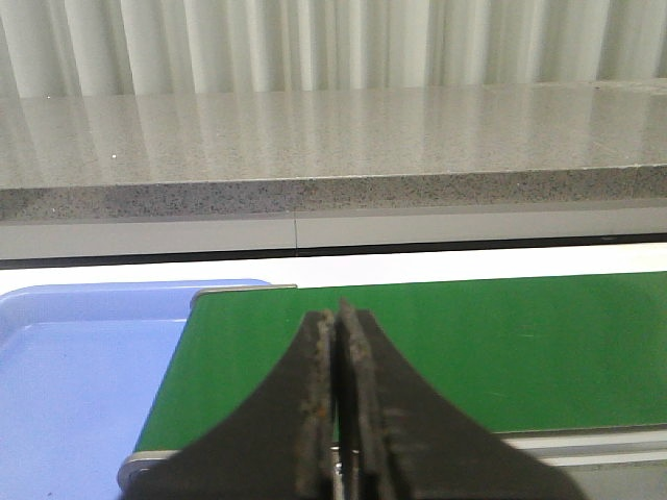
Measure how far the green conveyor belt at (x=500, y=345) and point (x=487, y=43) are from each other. 868mm
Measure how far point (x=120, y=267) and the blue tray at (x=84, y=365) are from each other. 176mm
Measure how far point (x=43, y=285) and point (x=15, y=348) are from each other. 60mm
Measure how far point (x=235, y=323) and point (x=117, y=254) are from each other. 295mm
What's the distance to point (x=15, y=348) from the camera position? 433mm
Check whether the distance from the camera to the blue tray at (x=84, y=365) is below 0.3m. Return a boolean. false
